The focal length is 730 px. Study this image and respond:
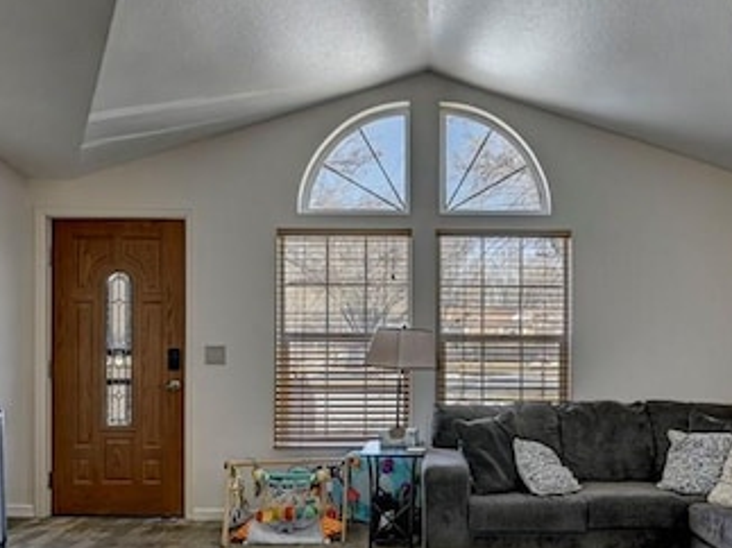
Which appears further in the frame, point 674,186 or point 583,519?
point 674,186

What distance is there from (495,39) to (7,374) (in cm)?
375

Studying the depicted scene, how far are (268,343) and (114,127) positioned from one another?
1.65 m

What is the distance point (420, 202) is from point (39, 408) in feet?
9.86

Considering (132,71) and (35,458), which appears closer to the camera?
(132,71)

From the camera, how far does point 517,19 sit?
4019 mm

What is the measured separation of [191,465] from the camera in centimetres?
509

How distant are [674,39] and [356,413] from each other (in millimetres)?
3026

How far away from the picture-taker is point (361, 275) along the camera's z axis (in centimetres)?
516

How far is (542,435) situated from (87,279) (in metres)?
3.32

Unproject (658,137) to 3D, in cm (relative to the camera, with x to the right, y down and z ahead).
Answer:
(197, -91, 483)

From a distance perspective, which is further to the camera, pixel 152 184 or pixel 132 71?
pixel 152 184

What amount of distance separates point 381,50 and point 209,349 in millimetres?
2291

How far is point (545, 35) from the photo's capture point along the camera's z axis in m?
4.07

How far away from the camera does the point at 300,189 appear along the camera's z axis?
17.2 ft

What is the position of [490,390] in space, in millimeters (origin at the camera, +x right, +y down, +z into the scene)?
(883, 825, 4996)

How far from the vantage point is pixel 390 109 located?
5325mm

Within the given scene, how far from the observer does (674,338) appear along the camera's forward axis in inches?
191

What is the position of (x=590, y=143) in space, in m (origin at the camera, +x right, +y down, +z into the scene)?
(1.58, -0.90, 5.08)

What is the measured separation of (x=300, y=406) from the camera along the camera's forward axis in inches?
201

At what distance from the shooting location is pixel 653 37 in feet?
12.1
